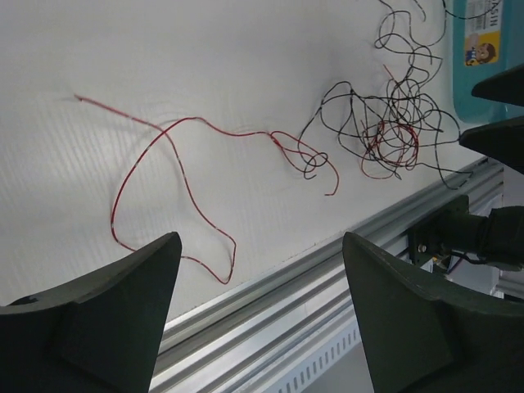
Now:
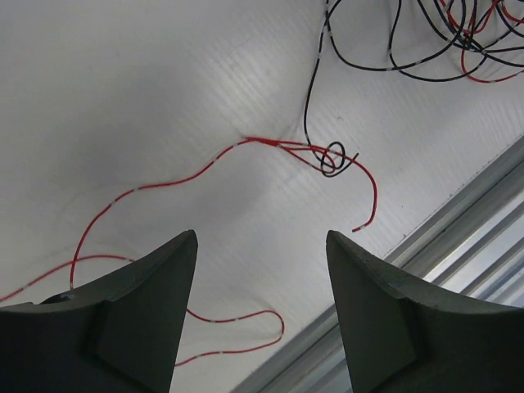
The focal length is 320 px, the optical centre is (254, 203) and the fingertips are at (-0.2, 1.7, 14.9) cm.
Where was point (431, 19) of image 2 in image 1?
[358, 131]
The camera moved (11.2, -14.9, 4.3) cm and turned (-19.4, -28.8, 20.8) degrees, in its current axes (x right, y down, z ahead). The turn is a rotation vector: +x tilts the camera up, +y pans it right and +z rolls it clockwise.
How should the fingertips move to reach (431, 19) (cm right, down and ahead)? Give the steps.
Match in image 1: (358, 131)
Lens distortion: small
Without the rotation = (358, 131) rotated by (19.4, 28.8, -20.8) degrees = (558, -157)
Parallax in y = -157 − 19 = -176 px
Pixels from centre = -157 − 203 = -360 px
Depth = (focal length × move down − pixels from centre × move ahead) ÷ parallax = (320 × (-14.9) − (-360) × 4.3) ÷ (-176) = (-4768 − (-1548)) ÷ (-176) = -3220 ÷ (-176) = 18.3 cm
Right of the camera ≈ 10.5 cm
Down from the camera ≈ -10.9 cm
Offset = (right, down, depth) − fingertips = (10.5, -10.9, 18.3) − (-0.2, 1.7, 14.9) = (10.7, -12.6, 3.4) cm
If I closed now, would that point be between the fingertips? no
